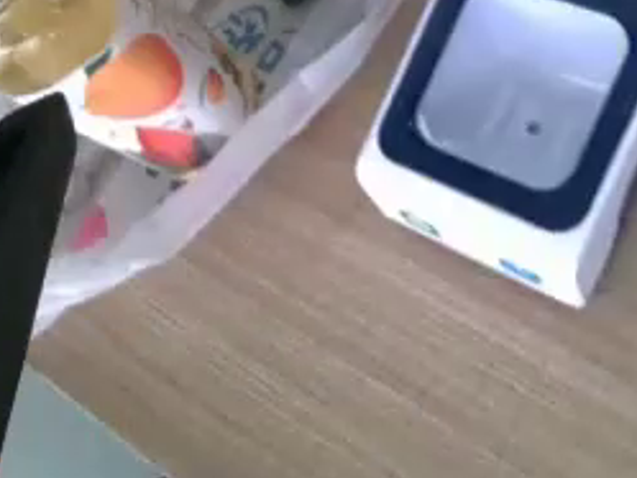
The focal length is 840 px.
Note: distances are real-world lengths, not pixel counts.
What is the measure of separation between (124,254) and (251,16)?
148 mm

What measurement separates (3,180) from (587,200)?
0.228 meters

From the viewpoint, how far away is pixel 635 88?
0.926 feet

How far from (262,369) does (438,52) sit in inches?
6.46

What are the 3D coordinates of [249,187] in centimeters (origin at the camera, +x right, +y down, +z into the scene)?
(-3.4, -2.6, 40.8)

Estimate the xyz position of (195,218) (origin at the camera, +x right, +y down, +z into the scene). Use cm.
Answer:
(-5.2, -0.9, 35.2)

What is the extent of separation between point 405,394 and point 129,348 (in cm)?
14.2

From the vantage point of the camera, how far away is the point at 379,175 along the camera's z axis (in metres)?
0.323

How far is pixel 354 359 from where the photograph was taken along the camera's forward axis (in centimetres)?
36.8

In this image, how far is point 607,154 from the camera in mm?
284

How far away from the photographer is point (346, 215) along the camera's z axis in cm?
38.4

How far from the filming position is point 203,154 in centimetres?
38.8

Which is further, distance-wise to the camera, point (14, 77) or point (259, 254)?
point (259, 254)

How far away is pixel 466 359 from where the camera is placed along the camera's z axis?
0.349 meters

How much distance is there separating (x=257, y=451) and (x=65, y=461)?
3.304 feet

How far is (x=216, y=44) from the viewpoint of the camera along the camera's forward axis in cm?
37.8

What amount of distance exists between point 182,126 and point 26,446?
43.04 inches

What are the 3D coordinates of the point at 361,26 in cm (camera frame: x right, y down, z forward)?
(1.9, -9.5, 36.1)

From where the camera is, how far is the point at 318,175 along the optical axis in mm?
394
